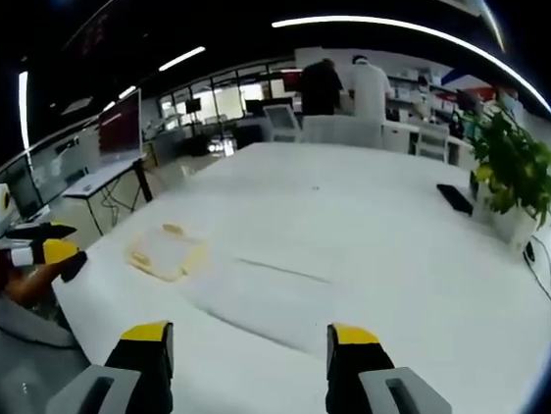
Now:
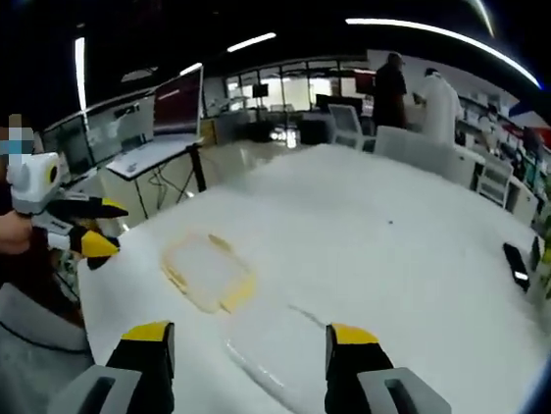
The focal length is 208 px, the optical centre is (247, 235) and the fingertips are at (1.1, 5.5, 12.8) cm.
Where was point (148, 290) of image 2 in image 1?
[119, 281]
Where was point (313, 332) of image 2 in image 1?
[264, 274]
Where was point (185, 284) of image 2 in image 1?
[149, 265]
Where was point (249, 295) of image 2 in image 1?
[203, 260]
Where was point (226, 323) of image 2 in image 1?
[188, 284]
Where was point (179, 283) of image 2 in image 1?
[144, 265]
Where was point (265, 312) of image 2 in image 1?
[219, 269]
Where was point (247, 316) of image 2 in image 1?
[204, 275]
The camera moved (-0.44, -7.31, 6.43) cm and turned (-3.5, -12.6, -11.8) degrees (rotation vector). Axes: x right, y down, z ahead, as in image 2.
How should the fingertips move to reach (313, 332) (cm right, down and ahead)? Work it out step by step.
Match in image 1: (264, 274)
Lens distortion: too large to triangulate
Depth by eye ≈ 23.2 cm
Right of the camera ≈ 8.3 cm
Down from the camera ≈ 12.2 cm
Offset = (right, down, depth) − fingertips = (8.3, 12.2, 23.2) − (1.1, 5.5, 12.8) = (7.2, 6.7, 10.4) cm
Between the fingers? no
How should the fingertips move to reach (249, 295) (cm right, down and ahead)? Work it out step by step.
Match in image 1: (203, 260)
Lens distortion: small
Without the rotation = (203, 260) rotated by (3.5, 12.6, 11.8) degrees = (246, 242)
Parallax in y = 242 − 295 = -53 px
Pixels from centre = 242 − 235 = 7 px
Depth = (focal length × move down − pixels from centre × move ahead) / parallax = (208 × (-7.31) − 7 × 6.43) / (-53) = (-1520.48 − 45.01) / (-53) = -1565.49 / (-53) = 29.5 cm
Right of the camera ≈ 0.3 cm
Down from the camera ≈ 8.8 cm
Offset = (right, down, depth) − fingertips = (0.3, 8.8, 29.5) − (1.1, 5.5, 12.8) = (-0.8, 3.3, 16.7) cm
Between the fingers? no
